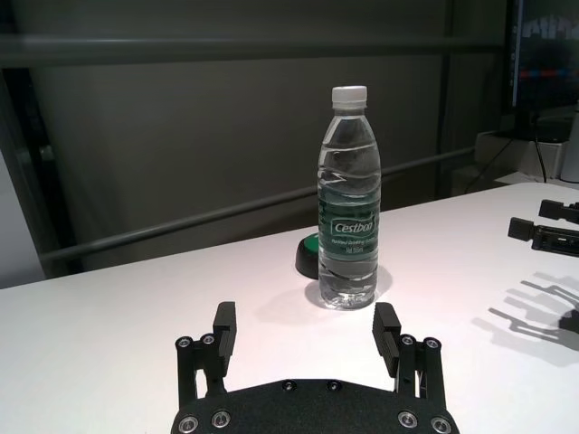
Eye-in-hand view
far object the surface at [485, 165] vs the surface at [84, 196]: the surface at [485, 165]
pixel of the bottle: [348, 203]
